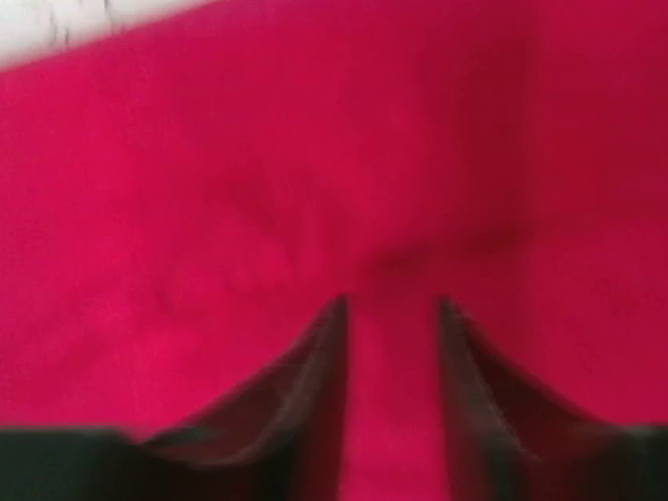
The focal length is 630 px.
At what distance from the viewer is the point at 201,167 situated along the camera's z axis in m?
0.163

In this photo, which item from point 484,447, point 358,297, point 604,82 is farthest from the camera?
point 358,297

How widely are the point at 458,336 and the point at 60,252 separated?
0.375ft

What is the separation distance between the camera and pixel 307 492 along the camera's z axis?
8.0 centimetres

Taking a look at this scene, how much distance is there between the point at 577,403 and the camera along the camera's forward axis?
159 mm

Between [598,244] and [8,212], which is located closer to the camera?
[598,244]

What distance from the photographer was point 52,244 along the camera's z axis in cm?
17.6

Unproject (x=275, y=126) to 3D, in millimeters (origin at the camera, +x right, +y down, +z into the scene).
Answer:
(-14, -31, 159)

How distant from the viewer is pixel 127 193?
169mm

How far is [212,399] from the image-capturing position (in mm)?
178

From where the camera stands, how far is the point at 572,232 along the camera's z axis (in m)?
0.147

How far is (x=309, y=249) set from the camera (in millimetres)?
160

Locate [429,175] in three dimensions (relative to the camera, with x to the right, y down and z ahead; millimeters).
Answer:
(24, -18, 153)

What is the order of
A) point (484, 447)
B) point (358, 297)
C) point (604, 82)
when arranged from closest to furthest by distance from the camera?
point (484, 447)
point (604, 82)
point (358, 297)

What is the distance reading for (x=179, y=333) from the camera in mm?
173

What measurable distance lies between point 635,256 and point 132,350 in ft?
0.440

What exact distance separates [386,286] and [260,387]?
69 mm

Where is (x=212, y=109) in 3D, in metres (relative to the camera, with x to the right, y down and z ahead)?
(-0.030, -0.035, 0.161)

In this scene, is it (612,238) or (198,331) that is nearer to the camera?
(612,238)

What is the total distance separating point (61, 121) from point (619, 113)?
0.464 ft

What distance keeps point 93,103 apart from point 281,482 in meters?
0.134

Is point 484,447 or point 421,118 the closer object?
point 484,447

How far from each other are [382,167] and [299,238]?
2.7cm
